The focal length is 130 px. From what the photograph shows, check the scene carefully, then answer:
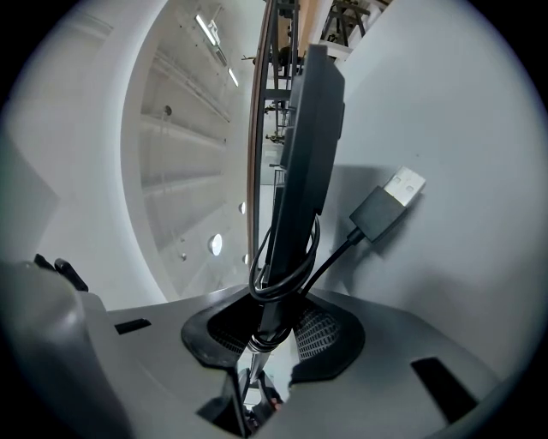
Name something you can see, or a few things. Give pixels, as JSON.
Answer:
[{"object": "USB plug", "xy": [395, 196]}, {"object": "keyboard", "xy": [307, 129]}]

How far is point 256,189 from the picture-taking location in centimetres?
81.6

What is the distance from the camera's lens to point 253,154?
2.333 feet
